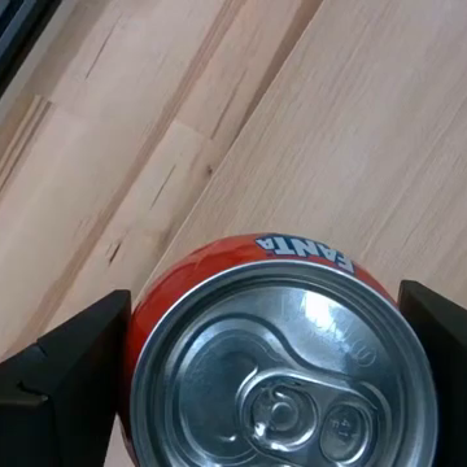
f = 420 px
How far is the red-orange soda can near [278, 363] from the end effector fingertips (millimetres)?
Answer: 40 millimeters
